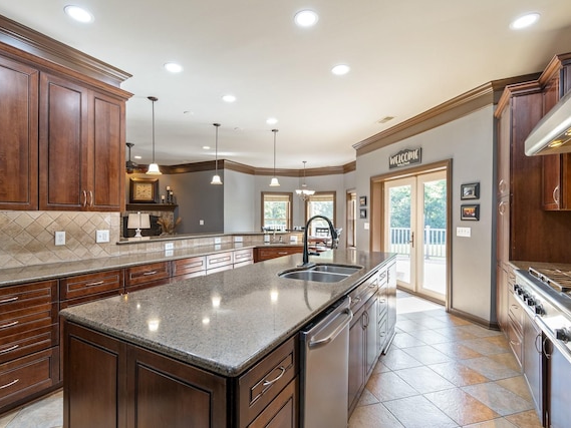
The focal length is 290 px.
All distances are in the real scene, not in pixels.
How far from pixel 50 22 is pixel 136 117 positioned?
7.37ft

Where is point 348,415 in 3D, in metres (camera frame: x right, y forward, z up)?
(0.40, 1.87, -1.29)

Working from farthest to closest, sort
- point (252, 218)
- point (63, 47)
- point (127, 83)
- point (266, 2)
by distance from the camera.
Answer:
point (252, 218)
point (127, 83)
point (63, 47)
point (266, 2)

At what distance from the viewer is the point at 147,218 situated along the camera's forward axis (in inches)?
263

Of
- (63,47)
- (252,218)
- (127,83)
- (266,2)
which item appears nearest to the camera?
(266,2)

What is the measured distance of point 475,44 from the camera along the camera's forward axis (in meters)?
2.57

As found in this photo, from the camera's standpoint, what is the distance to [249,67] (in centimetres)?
295

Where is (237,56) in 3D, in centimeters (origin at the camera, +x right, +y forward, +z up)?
(-46, 275, 149)

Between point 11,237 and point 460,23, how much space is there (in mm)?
4067

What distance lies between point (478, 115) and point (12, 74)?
4.61m

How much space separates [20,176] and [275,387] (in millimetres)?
2544

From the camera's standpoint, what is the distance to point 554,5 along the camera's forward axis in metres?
2.11

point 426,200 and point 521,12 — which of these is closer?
point 521,12

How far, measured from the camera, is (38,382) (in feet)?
6.89

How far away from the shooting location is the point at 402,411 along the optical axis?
2.04 metres

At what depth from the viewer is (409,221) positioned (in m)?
5.08

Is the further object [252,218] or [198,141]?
[252,218]

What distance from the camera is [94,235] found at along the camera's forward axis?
302 cm

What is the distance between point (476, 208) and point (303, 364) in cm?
332

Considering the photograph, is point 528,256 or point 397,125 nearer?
point 528,256

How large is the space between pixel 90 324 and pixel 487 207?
3.91 meters

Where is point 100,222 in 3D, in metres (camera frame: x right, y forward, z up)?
(-1.97, 3.07, -0.08)

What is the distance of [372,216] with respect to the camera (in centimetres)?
549
